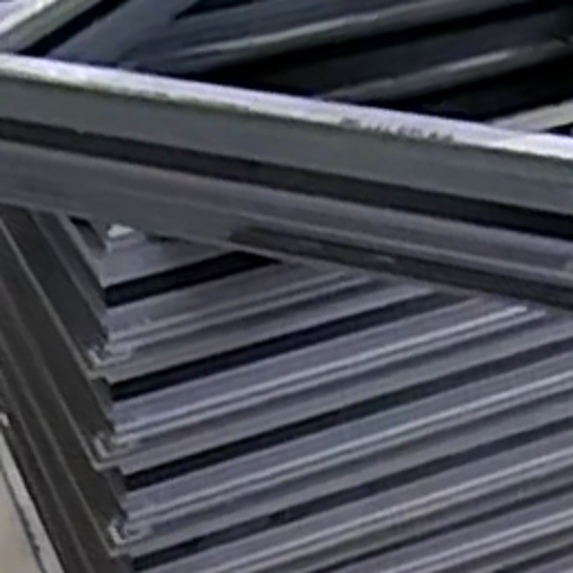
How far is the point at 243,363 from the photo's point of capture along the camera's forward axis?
0.94 metres

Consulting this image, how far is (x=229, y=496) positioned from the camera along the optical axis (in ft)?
3.24

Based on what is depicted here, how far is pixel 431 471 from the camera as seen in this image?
1.07 m

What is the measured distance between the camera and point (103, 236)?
0.85 meters

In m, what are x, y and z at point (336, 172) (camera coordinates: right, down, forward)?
(0.030, -0.069, 0.799)

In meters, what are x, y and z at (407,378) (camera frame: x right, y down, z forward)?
(0.094, 0.072, 1.000)

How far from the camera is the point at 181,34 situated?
1.28 m

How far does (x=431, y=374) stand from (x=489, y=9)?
58.4cm

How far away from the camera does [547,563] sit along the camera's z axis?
1186 millimetres

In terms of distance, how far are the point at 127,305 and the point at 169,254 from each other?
0.146ft

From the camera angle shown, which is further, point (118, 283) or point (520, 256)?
point (118, 283)

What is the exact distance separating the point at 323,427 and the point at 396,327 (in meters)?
0.10

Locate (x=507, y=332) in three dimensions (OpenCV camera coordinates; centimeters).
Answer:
(17.1, 3.6, 100.7)

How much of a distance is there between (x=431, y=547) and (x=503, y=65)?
58.5 centimetres

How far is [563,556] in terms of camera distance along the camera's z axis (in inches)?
46.91

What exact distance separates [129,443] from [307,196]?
0.24m

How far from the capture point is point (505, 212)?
76.2 centimetres

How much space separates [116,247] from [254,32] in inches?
21.29

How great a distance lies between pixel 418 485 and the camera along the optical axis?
3.499 feet
